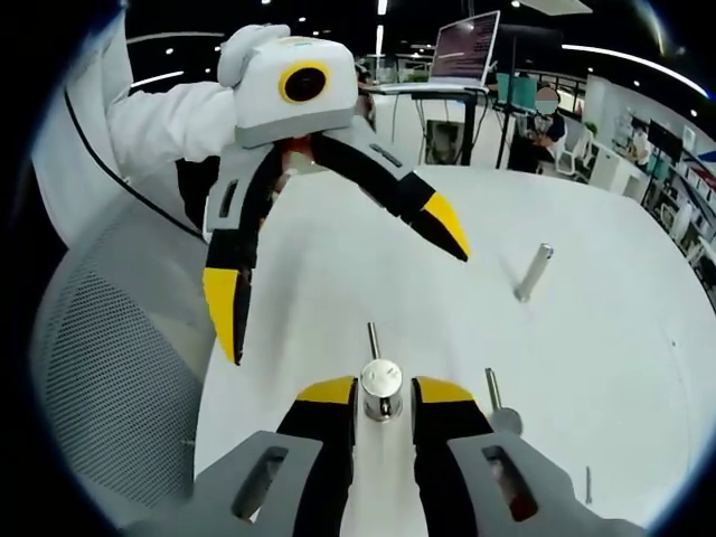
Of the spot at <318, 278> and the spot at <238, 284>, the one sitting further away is the spot at <318, 278>.
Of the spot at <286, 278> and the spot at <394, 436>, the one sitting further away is the spot at <286, 278>.
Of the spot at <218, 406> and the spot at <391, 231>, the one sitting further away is the spot at <391, 231>.
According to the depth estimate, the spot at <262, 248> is 277 mm from the camera.
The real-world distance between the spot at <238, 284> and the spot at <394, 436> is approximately 133 mm.
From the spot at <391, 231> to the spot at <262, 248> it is 163 mm.
